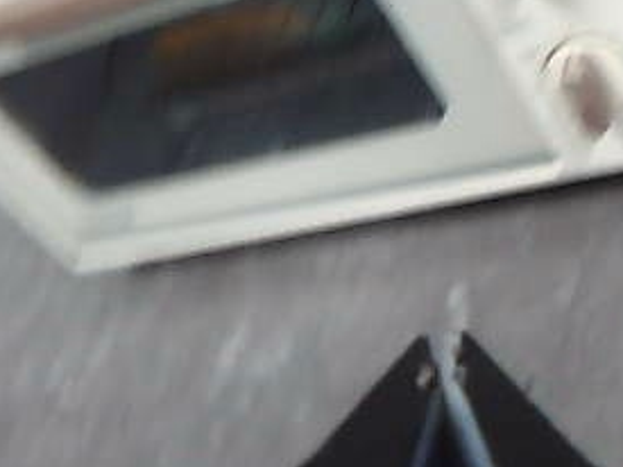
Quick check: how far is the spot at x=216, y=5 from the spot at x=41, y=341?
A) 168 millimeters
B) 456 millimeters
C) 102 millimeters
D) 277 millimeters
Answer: D
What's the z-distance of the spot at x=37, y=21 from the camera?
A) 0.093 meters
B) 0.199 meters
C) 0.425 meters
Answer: C
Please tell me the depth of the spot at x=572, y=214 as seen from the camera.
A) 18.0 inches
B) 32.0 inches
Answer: A
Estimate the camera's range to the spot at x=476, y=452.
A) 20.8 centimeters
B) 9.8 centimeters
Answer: B
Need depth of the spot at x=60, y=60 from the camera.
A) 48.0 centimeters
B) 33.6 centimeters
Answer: A
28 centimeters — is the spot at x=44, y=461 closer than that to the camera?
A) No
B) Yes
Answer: A
